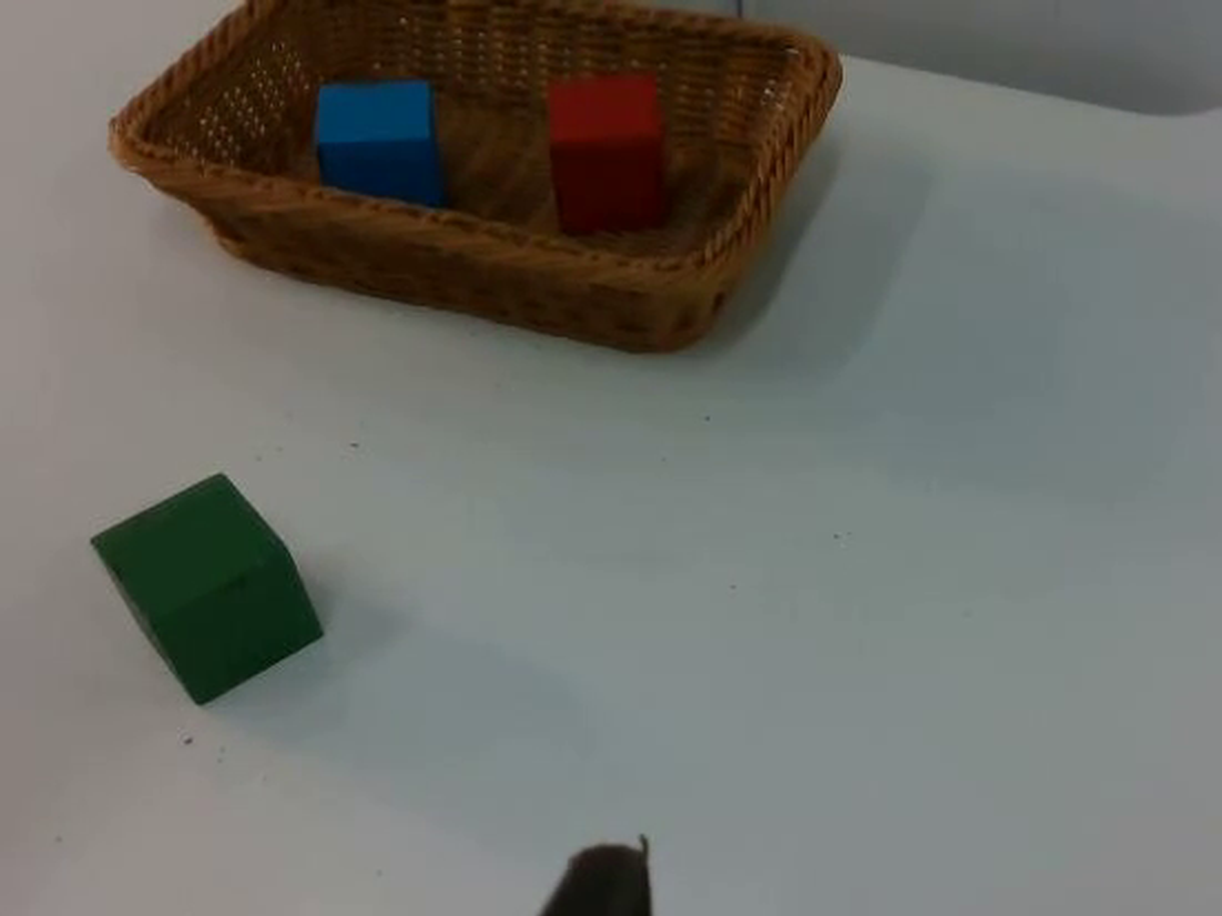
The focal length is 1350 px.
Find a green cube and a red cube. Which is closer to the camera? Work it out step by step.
Green cube: at (209, 582), depth ≈ 44.7 cm
Red cube: at (608, 134), depth ≈ 59.0 cm
Depths: 44.7 < 59.0
Closer: green cube
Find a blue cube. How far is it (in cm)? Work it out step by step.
Location: (378, 149)
Endpoints: (318, 147), (435, 142)
Size in pixels = √((435 − 318)² + (147 − 142)²) = 117 px
Physical size ≈ 5.0 cm
Depth = focal length × physical size ÷ size in pixels = 1350 × 5.0 ÷ 117 = 57.7 cm
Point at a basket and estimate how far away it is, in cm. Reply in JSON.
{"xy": [218, 131], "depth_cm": 63.5}
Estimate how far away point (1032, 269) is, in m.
0.620
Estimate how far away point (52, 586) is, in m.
0.510
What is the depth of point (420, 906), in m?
0.421
